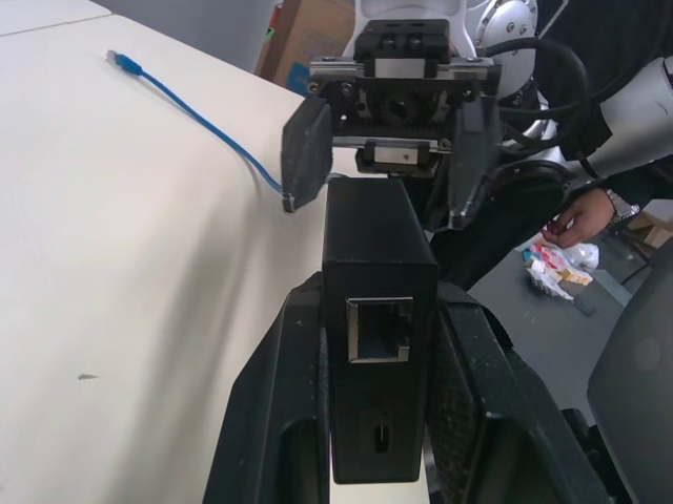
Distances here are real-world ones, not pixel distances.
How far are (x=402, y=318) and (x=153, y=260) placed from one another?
0.195 meters

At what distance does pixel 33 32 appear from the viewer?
375 millimetres

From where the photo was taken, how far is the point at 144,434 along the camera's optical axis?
0.534 feet

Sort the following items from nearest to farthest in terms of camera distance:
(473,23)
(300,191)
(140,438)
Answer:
(300,191) < (140,438) < (473,23)

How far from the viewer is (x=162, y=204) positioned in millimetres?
272

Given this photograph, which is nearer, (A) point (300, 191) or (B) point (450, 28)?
(A) point (300, 191)

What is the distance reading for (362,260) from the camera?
2.88 inches

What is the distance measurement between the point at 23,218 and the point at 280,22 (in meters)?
0.880

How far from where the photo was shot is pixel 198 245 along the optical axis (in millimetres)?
259

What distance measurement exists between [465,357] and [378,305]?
0.057 ft

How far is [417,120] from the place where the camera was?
17.9 centimetres

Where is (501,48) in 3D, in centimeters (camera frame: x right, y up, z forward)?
(9.2, 11.5, 22.9)

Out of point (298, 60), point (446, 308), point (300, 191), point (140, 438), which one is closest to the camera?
point (446, 308)

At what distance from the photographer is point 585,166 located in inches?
13.98

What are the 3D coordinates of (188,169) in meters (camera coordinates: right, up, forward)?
(-0.113, 0.065, 0.318)

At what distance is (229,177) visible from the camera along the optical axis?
1.098ft

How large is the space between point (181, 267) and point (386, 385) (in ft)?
0.616

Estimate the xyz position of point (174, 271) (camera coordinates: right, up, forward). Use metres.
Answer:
(-0.091, -0.010, 0.233)

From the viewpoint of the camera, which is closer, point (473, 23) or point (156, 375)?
point (156, 375)

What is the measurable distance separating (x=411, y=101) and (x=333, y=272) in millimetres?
125

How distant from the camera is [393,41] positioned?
6.52 inches

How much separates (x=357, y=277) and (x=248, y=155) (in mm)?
322
